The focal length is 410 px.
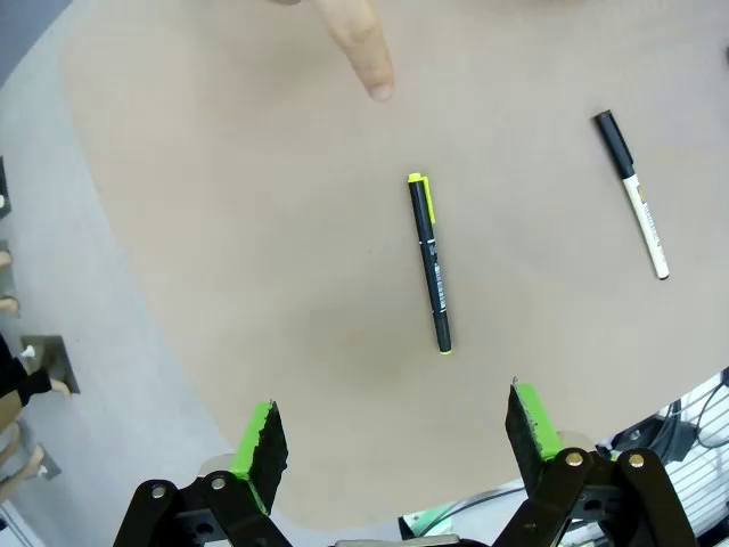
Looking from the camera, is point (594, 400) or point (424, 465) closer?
point (594, 400)

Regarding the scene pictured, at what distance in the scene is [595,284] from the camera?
0.918 feet

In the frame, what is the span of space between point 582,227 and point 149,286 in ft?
1.184

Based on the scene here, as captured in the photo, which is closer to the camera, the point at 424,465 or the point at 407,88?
the point at 407,88

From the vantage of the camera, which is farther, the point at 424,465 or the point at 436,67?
the point at 424,465

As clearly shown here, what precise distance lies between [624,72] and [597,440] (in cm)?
30.9

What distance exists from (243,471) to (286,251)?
221mm

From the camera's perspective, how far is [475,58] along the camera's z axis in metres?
0.256

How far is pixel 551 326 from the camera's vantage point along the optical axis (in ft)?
0.959

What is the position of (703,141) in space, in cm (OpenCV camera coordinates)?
(27.7, -11.0, 23.8)

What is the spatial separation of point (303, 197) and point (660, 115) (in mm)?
286

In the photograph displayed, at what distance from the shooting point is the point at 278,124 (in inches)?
11.32

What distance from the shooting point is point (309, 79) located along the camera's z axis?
276mm

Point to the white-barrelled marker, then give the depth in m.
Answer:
[637, 199], 0.253 m

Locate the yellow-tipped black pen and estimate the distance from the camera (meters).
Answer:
(432, 262), 0.285 meters

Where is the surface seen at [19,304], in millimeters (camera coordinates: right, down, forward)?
(-1621, 131, 1469)

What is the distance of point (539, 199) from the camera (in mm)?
273

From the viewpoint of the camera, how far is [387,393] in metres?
0.324

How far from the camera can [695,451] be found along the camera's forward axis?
0.443 meters
